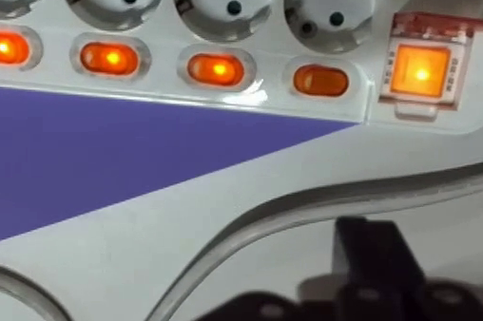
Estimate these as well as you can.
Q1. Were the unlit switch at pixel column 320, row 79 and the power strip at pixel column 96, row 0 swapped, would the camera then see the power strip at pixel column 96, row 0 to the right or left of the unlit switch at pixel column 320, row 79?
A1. right

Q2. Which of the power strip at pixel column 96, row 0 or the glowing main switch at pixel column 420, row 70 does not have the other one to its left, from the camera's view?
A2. the power strip

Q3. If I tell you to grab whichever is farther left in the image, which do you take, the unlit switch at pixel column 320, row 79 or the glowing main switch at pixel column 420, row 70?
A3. the unlit switch

